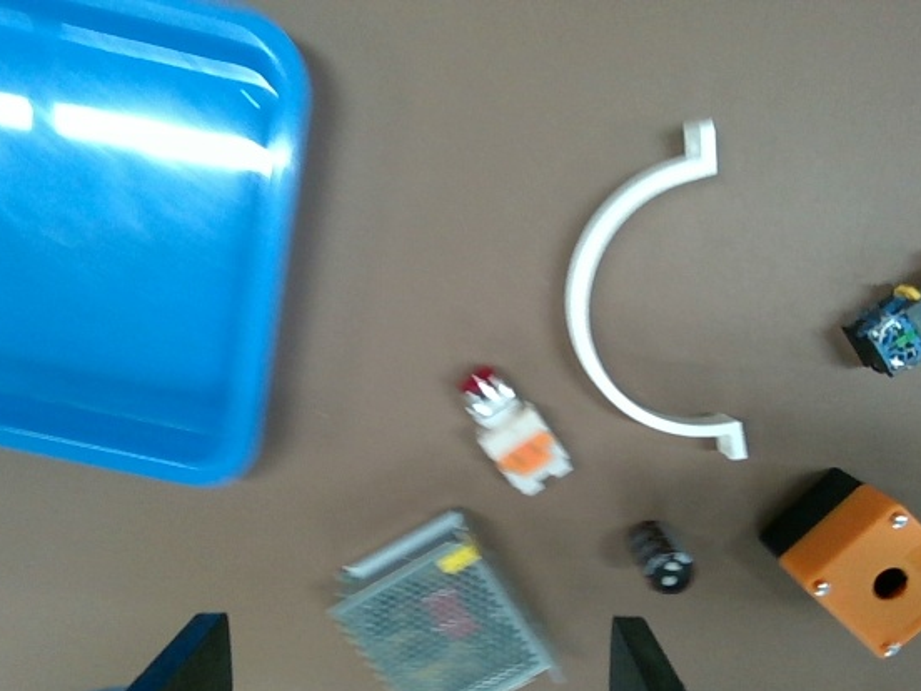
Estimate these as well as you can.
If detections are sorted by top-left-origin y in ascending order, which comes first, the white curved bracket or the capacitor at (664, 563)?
the white curved bracket
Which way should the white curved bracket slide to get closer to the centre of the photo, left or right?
left
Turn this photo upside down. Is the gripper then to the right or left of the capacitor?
right
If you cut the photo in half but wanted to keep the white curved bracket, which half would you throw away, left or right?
left
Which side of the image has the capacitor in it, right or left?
right
